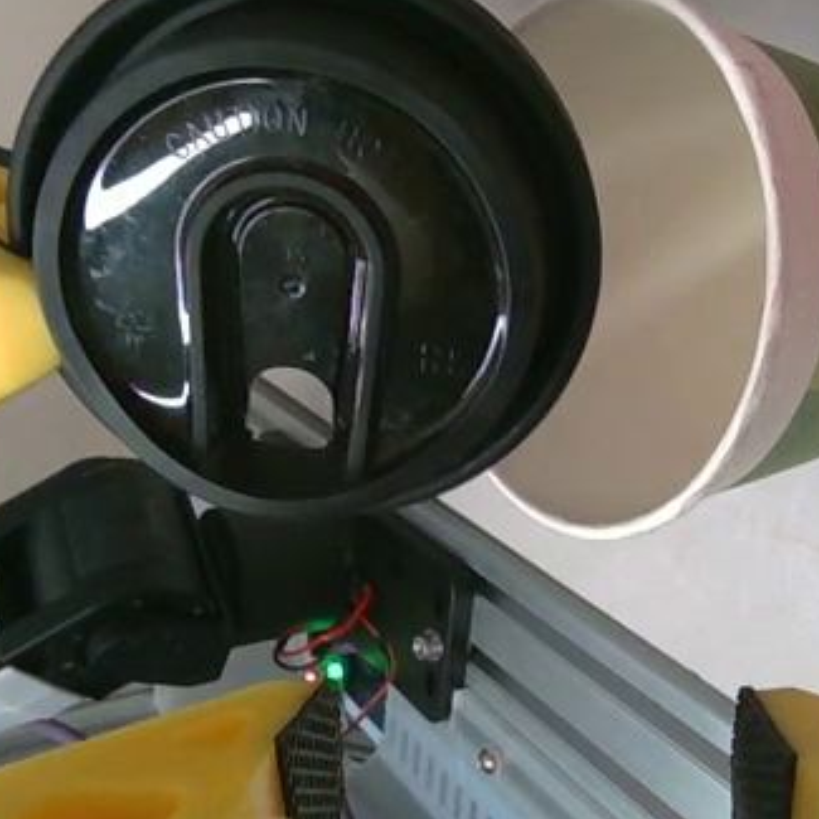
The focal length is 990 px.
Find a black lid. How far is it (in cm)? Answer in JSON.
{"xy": [303, 182], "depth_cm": 12.8}
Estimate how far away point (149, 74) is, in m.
0.124
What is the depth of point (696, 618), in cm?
29.2
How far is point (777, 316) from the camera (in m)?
0.126
